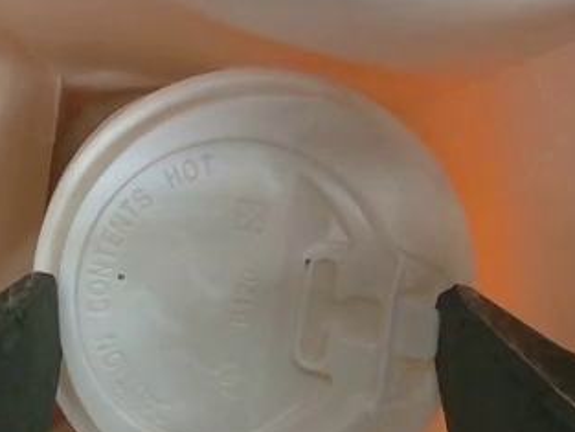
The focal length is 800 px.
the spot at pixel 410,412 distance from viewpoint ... 146 mm
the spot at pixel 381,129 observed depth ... 146 mm
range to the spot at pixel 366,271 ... 147 mm
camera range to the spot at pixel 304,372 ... 146 mm
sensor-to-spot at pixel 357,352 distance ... 147 mm
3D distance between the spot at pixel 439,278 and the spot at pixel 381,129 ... 29 mm
